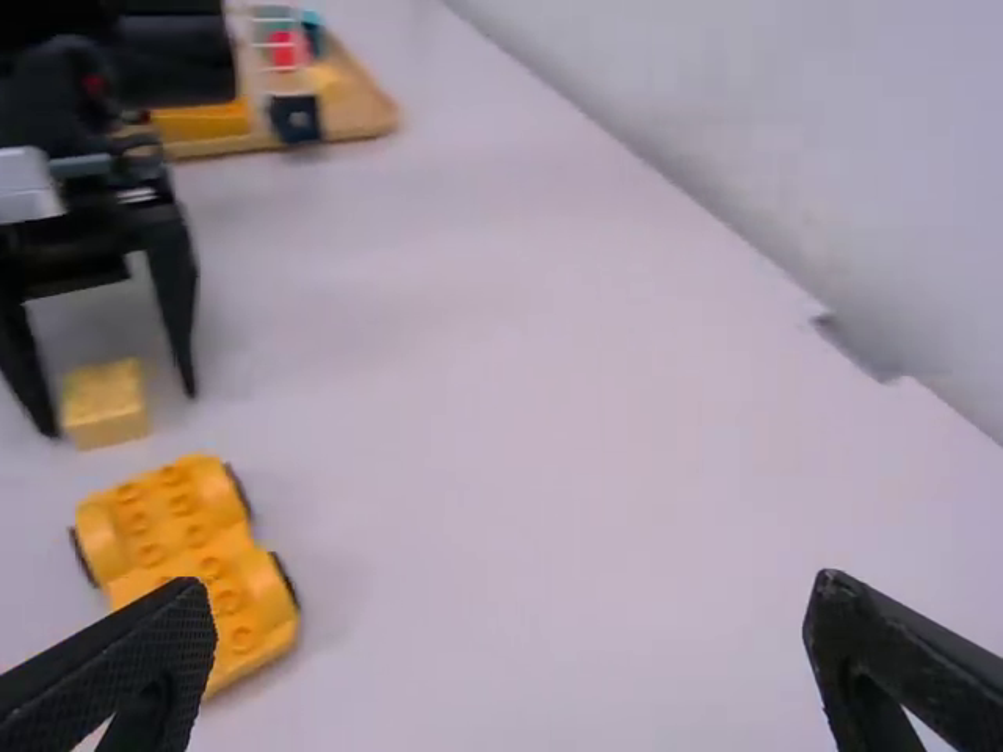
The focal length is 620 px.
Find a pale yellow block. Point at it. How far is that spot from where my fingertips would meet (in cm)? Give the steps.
Where the fingertips would meet: at (507, 608), depth ≈ 9.5 cm
Pale yellow block: at (102, 395), depth ≈ 27.9 cm
Forward = object depth − fingertip depth = 27.9 − 9.5 = 18.4 cm
Right of the fingertips ≈ -18.4 cm
Down from the fingertips ≈ -2.9 cm
Total distance = √(forward² + right² + down²) = √(18.4² + (-18.4)² + (-2.9)²) = 26.2 cm
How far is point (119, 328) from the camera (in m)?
0.332
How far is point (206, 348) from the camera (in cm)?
33.2
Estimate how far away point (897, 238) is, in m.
0.418
